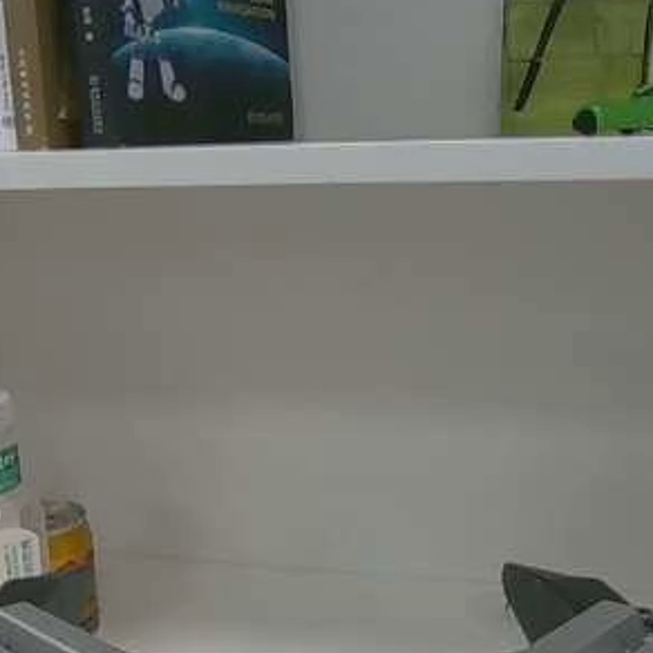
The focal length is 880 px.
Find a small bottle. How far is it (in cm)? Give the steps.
Position in the image: (600, 41)
Edge pixels: (503, 33), (652, 39)
Size in the image = √((652 - 503)² + (39 - 33)²) = 149 px
Physical size ≈ 9.0 cm
Distance from the camera = focal length · physical size / size in the image = 880 · 9.0 / 149 = 53.2 cm
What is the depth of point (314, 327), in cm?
67.2
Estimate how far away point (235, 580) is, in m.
0.71
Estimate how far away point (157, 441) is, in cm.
72.7
